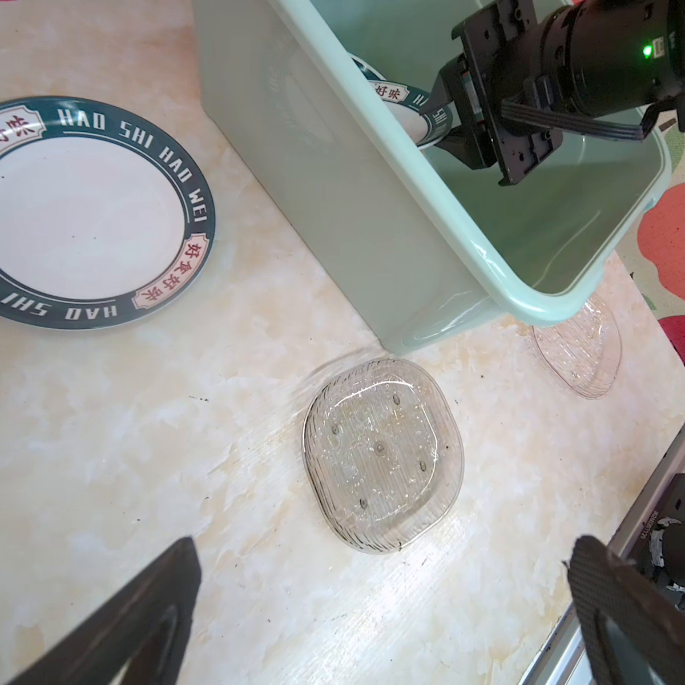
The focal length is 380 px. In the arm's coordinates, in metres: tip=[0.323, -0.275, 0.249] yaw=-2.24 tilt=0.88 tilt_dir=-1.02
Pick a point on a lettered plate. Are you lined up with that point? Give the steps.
Lettered plate: at (71, 219)
Going straight down, the gripper lands at: (266, 507)
Offset right in the image ≈ -0.168 m
Offset up in the image ≈ 0.198 m
Image right, in the arm's axes = (cos(yaw), sin(yaw)) = (cos(-2.24), sin(-2.24)) = (-0.620, -0.784)
Image up, in the arm's axes = (-sin(yaw), cos(yaw)) = (0.784, -0.620)
Move = offset right · image right + offset up · image up = -0.168 · (-0.620, -0.784) + 0.198 · (0.784, -0.620) = (0.259, 0.009) m
Goal = tip + move = (0.323, -0.275) + (0.259, 0.009) = (0.582, -0.266) m
Length of the move = √(0.259² + 0.009²) = 0.259 m
Lined up (within 0.02 m)? 0.259 ≥ 0.02, so no
